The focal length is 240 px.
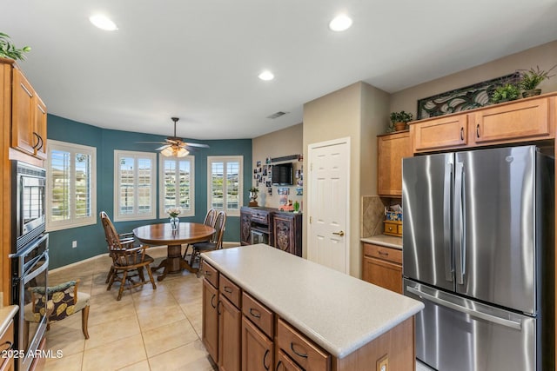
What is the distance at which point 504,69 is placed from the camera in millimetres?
2393

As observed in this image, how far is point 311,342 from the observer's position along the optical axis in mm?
1058

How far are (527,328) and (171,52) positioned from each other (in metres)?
3.55

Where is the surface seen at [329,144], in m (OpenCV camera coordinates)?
(0.69, -0.55, 3.29)

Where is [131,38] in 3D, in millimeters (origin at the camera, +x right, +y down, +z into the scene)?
(-1249, -1253, 2074)

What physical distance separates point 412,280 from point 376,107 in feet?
6.85

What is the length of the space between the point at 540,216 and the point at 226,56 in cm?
281

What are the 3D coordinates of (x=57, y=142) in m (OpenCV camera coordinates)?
(-3.95, -0.76, 4.35)

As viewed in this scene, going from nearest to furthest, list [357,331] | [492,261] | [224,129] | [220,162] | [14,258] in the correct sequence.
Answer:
[357,331] → [14,258] → [492,261] → [224,129] → [220,162]

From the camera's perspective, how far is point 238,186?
6504 mm

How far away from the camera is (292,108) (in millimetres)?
3941

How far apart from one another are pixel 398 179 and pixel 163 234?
146 inches

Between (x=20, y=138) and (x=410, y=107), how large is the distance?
3710 mm

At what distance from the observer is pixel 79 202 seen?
481 centimetres

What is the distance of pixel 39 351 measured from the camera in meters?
1.80

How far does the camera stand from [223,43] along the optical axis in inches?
85.3

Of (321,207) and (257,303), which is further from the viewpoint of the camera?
(321,207)

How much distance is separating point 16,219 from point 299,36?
2.30 meters

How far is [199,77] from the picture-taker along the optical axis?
9.33 feet

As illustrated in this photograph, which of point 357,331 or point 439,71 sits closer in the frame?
point 357,331

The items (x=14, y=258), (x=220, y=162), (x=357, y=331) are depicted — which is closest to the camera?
(x=357, y=331)

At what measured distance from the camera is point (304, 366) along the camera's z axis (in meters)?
1.08
